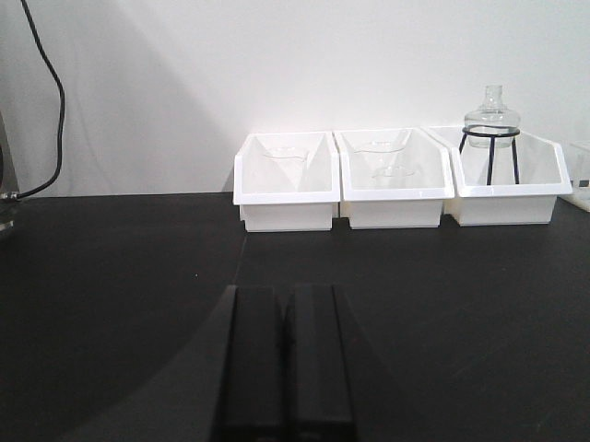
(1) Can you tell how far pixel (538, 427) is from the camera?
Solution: 0.318 metres
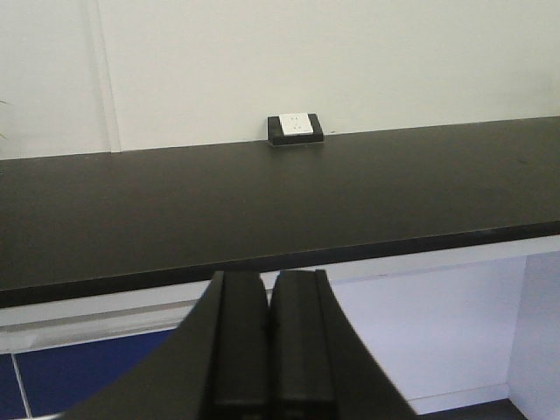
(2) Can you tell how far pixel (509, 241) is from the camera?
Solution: 0.625 metres
